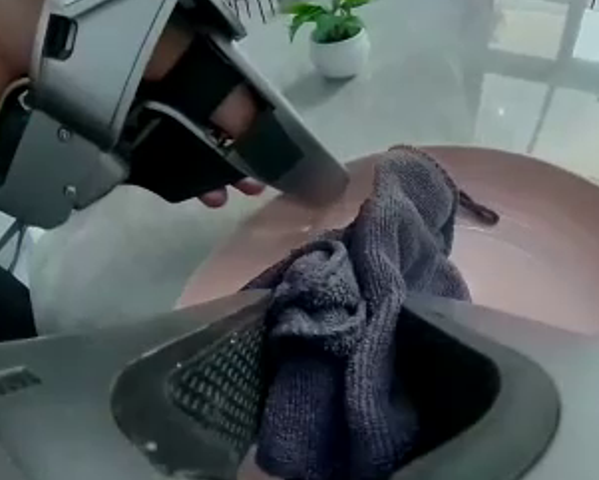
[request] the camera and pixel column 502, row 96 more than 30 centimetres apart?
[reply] no
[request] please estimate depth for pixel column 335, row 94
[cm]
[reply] roughly 26 centimetres
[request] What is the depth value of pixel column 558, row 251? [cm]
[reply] roughly 13 centimetres
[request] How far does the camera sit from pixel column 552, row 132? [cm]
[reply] roughly 18 centimetres
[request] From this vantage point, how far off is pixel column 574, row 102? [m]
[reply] roughly 0.18 metres
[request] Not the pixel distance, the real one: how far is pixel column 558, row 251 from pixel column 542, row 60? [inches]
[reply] roughly 9 inches
